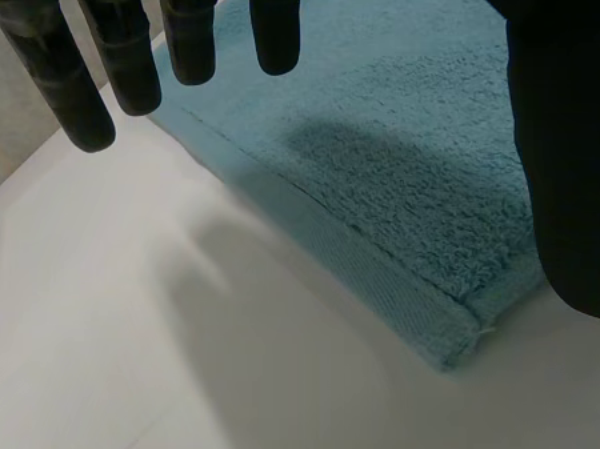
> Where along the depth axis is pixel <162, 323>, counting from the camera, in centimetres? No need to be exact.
about 26 cm
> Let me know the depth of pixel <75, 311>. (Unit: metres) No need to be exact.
about 0.32 m
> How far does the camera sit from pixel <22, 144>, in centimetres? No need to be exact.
about 61 cm
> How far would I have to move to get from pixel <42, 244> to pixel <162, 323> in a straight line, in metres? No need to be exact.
about 0.21 m
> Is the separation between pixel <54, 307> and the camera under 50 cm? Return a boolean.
true
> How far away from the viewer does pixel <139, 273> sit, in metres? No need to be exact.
about 0.30 m
